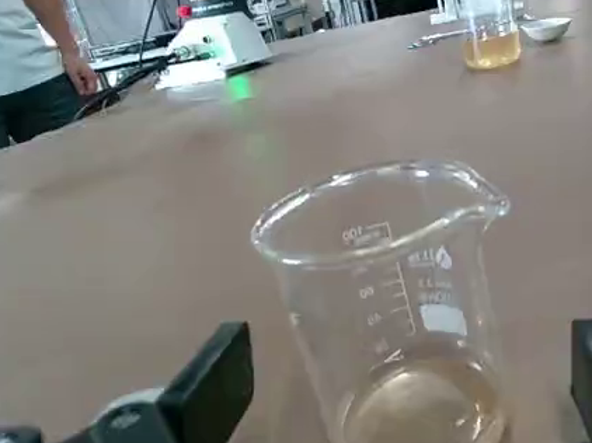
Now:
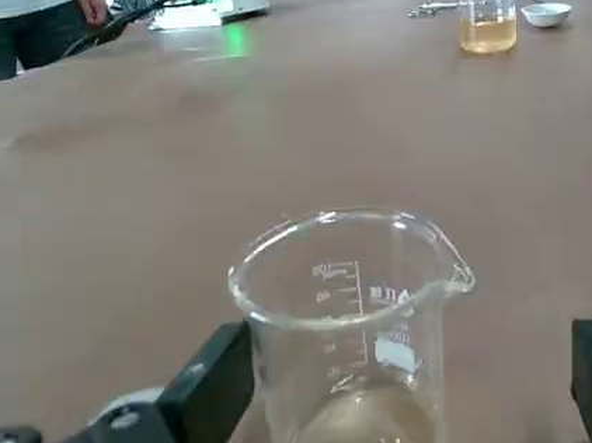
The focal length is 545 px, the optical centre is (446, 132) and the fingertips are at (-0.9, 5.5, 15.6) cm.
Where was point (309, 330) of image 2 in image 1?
[345, 261]
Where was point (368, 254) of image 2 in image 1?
[397, 213]
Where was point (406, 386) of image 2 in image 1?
[458, 350]
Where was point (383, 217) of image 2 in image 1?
[403, 170]
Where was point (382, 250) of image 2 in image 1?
[411, 206]
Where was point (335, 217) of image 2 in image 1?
[352, 179]
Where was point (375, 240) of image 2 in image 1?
[401, 197]
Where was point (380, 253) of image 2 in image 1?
[410, 209]
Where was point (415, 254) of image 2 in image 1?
[447, 199]
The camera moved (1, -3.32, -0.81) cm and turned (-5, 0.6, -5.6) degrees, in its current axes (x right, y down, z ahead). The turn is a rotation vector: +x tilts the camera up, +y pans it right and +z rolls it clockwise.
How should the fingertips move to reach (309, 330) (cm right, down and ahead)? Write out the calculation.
Same point in image 1: (345, 261)
Lens distortion: small
Without the rotation = (345, 261) rotated by (5, -0.6, 5.6) degrees = (331, 201)
Disparity in y = 201 - 330 = -129 px
Pixels from centre = 201 - 132 = 69 px
Depth = (focal length * move down - pixels from centre * move ahead) / disparity = (545 * (-3.32) - 69 * (-0.81)) / (-129) = (-1809.4 - (-55.89)) / (-129) = -1753.51 / (-129) = 13.6 cm
Right of the camera = (x - centre x) * depth / focal length = (309 - 446) * 13.6 / 545 = -3.4 cm
Down from the camera = (y - centre y) * depth / focal length = (330 - 132) * 13.6 / 545 = 4.9 cm
Offset = (right, down, depth) - fingertips = (-3.4, 4.9, 13.6) - (-0.9, 5.5, 15.6) = (-2.5, -0.6, -2.0) cm
Between the fingers? maybe
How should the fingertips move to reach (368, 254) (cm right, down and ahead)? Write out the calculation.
Same point in image 1: (397, 213)
Lens distortion: small
Without the rotation = (397, 213) rotated by (5, -0.6, 5.6) degrees = (386, 160)
Disparity in y = 160 - 254 = -94 px
Pixels from centre = 160 - 132 = 28 px
Depth = (focal length * move down - pixels from centre * move ahead) / disparity = (545 * (-3.32) - 28 * (-0.81)) / (-94) = (-1809.4 - (-22.68)) / (-94) = -1786.72 / (-94) = 19.0 cm
Right of the camera = (x - centre x) * depth / focal length = (368 - 446) * 19.0 / 545 = -2.7 cm
Down from the camera = (y - centre y) * depth / focal length = (254 - 132) * 19.0 / 545 = 4.3 cm
Offset = (right, down, depth) - fingertips = (-2.7, 4.3, 19.0) - (-0.9, 5.5, 15.6) = (-1.8, -1.2, 3.4) cm
Between the fingers? no
